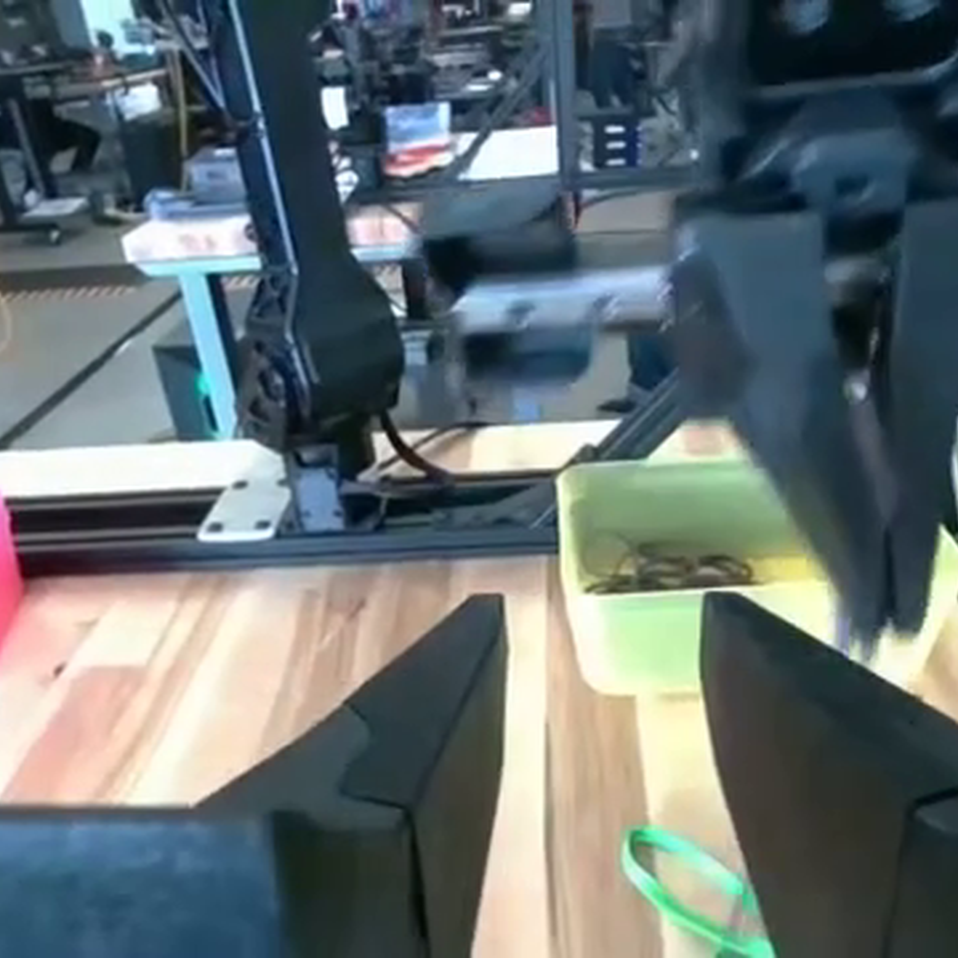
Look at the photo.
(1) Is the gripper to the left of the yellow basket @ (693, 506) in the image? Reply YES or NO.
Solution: YES
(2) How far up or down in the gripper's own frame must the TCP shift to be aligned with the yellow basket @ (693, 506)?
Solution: down 0.128 m
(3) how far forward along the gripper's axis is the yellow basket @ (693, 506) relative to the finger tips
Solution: 0.374 m
